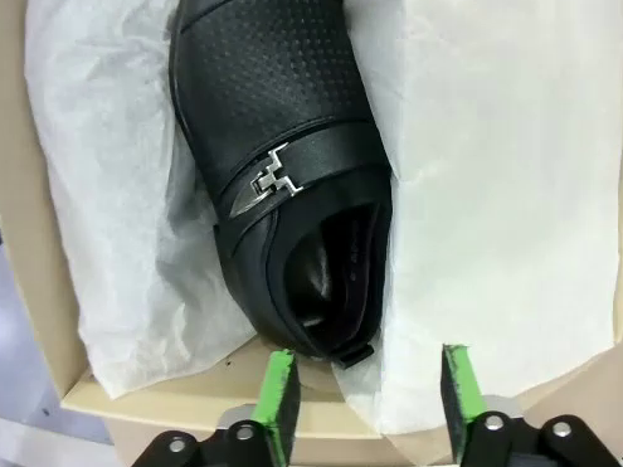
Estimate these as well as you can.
What's the camera's distance to the tissue near [122, 232]? Measure in m. Answer: 0.234 metres
which is deeper the surface at [9, 390] or the surface at [587, 298] Answer: the surface at [9, 390]
What's the distance from my viewpoint to the surface at [5, 24]? Measure in m. Answer: 0.192 metres
what's the real distance the surface at [246, 163] to the tissue near [122, 232]
Measure in m. Answer: 0.080 metres
Give me the depth of the surface at [246, 163]. Measure in m. Answer: 0.216 metres
How far away does the surface at [157, 264] sit from the point where this was shot? Measure in m. Answer: 0.242 metres
How far back from the lens is the surface at [134, 32]? Measure in m. Answer: 0.204 metres
